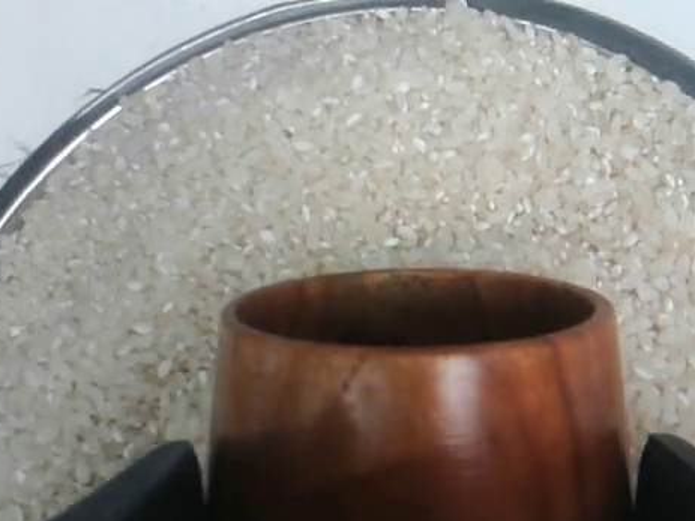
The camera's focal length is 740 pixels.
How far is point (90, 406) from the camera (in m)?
0.169
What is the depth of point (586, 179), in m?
0.164
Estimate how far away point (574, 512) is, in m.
0.098
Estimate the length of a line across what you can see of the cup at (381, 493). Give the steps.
True size ≈ 6.1 cm
Edges: (209, 493), (629, 493)
Apparent size = 629 − 209 = 420 px
